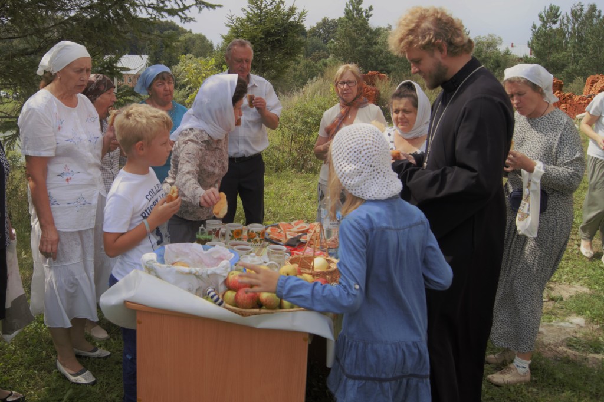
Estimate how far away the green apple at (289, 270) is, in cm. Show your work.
Edges: (278, 270), (297, 271)
Actual span ~ 8.5 cm
Span in the image = sqrt((297 - 278)**2 + (271 - 270)**2) = 19 px
Focal length ~ 500 px
Distance = focal length * actual span / span in the image = 500 * 8.5 / 19 = 223.7 cm
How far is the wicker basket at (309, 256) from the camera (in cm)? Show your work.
Edges: (314, 223), (314, 279)
Actual span ~ 27.1 cm
Span in the image = 279 - 223 = 56 px
Distance = focal length * actual span / span in the image = 500 * 27.1 / 56 = 242.0 cm
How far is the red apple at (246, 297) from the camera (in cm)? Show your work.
Edges: (234, 298), (258, 298)
Actual span ~ 9.7 cm
Span in the image = 258 - 234 = 24 px
Distance = focal length * actual span / span in the image = 500 * 9.7 / 24 = 202.1 cm
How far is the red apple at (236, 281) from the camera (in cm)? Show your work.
Edges: (225, 285), (249, 285)
Actual span ~ 10.2 cm
Span in the image = 249 - 225 = 24 px
Distance = focal length * actual span / span in the image = 500 * 10.2 / 24 = 212.5 cm
